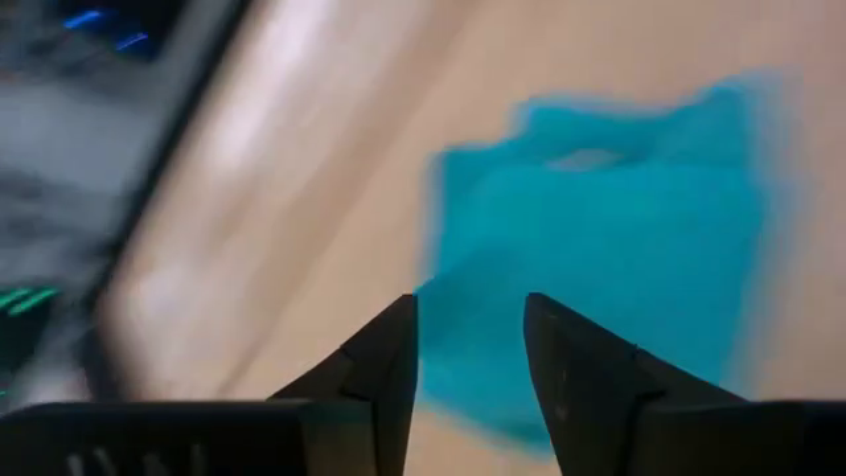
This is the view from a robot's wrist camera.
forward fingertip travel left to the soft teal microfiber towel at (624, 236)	3.5 in
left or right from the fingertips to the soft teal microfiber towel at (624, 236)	right
